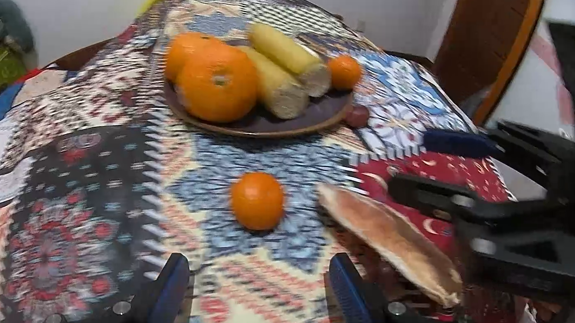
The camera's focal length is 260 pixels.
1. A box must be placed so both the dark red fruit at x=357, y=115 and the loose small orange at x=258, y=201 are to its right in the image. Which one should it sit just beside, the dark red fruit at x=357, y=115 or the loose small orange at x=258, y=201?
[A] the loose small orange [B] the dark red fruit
A
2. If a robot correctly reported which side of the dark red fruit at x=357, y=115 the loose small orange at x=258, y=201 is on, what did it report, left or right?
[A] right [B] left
B
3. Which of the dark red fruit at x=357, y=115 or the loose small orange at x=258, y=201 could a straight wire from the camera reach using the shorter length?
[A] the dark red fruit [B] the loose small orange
B
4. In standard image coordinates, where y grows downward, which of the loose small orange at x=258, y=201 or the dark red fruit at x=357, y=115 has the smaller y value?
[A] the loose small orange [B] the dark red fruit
B
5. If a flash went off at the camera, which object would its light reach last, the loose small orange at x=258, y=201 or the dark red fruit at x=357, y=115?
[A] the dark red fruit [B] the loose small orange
A
